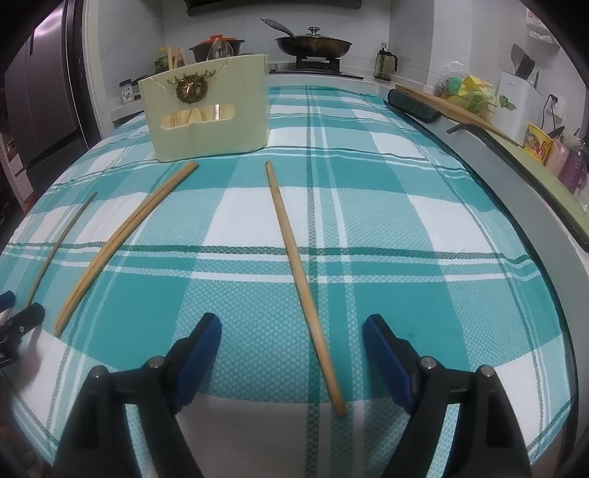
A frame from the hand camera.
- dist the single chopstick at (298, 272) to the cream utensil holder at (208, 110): 213 millimeters.
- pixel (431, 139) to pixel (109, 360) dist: 544 millimeters.
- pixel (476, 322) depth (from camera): 110 millimeters.
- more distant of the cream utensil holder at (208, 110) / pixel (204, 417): The cream utensil holder at (208, 110).
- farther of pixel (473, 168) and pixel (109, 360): Pixel (473, 168).
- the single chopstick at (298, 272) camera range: 138 millimeters.
